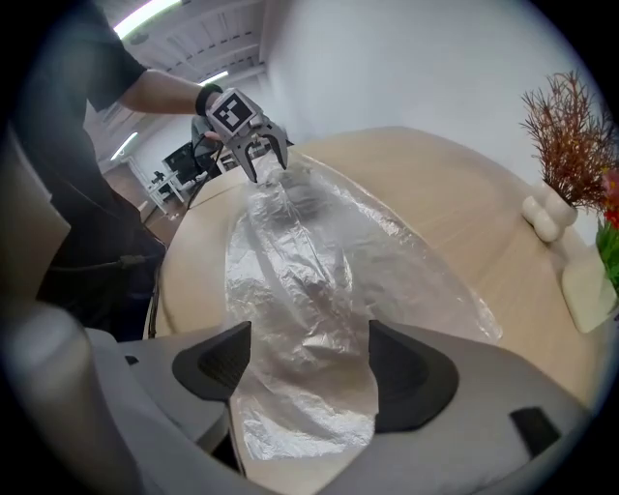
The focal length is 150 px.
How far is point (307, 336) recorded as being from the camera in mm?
105

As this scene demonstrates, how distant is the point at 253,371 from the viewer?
0.096 metres

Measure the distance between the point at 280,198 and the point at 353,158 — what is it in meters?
0.251

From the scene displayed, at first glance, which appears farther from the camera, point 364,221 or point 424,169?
point 424,169

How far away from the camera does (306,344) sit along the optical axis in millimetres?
104

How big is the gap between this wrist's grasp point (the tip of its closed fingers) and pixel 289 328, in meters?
0.017

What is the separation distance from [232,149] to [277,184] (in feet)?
0.399

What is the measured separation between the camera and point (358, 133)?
0.501 meters

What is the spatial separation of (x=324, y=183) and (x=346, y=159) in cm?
19.3

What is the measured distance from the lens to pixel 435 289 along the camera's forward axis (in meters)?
0.107

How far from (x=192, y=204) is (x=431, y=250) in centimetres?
59.5

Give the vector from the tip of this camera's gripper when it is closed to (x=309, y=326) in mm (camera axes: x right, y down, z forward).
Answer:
(6, 10, 3)

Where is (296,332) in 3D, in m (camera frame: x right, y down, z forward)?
(-0.012, 0.068, 0.108)

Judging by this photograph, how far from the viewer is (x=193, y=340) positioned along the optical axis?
4.76 inches

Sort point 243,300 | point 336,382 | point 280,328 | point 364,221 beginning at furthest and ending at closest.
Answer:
point 364,221, point 243,300, point 280,328, point 336,382

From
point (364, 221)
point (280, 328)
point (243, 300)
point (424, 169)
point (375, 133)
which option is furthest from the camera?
point (375, 133)

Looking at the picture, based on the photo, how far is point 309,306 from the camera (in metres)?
0.119

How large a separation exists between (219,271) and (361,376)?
0.198 meters

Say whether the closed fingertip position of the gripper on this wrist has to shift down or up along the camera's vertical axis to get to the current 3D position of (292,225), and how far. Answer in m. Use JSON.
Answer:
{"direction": "up", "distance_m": 0.077}

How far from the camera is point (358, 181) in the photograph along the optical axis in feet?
0.799

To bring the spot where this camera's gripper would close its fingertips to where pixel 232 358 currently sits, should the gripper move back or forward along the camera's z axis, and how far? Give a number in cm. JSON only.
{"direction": "back", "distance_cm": 4.4}

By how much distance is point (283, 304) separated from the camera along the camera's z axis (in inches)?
4.89

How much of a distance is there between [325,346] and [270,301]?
0.062 metres

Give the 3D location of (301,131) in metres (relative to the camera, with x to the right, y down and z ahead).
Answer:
(-0.186, -2.120, 2.200)

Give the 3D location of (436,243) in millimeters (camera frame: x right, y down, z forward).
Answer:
(142, -6, 136)

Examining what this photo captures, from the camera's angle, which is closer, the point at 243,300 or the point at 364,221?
the point at 243,300

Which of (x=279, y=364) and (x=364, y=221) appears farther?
(x=364, y=221)
